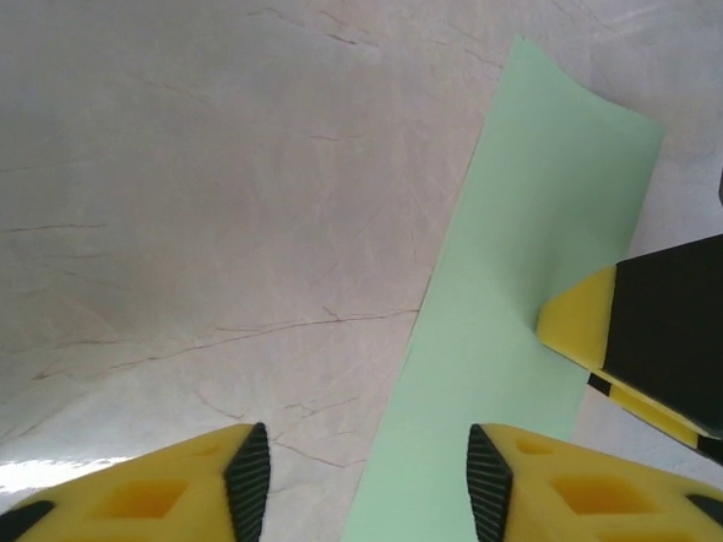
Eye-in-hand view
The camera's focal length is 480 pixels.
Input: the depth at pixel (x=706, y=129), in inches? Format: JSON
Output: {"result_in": 11.4}
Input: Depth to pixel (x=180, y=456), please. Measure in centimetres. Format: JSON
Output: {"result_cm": 7.6}
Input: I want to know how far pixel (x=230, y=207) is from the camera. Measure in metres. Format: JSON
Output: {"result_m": 0.121}
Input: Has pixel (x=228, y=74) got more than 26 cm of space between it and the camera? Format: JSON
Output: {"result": false}
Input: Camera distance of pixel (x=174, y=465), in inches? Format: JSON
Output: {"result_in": 2.9}
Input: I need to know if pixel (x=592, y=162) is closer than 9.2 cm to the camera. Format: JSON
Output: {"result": false}
